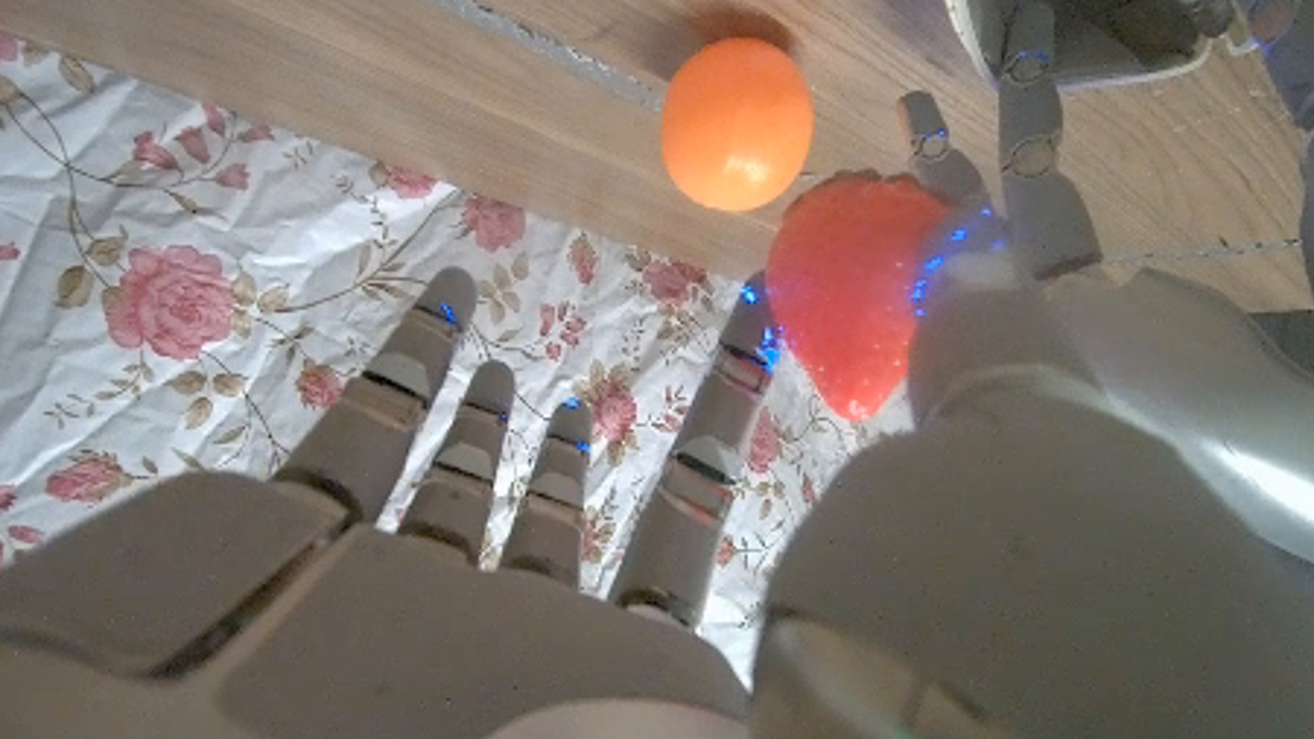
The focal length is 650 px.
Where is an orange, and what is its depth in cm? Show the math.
Location: (740, 106)
Edge pixels: (664, 124), (810, 124)
Span in pixels = 810 − 664 = 146 px
Actual span ≈ 6.9 cm
Depth = focal length × actual span ÷ span in pixels = 650 × 6.9 ÷ 146 = 30.7 cm
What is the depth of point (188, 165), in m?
0.479
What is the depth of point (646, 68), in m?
0.353
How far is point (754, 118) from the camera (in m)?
0.298
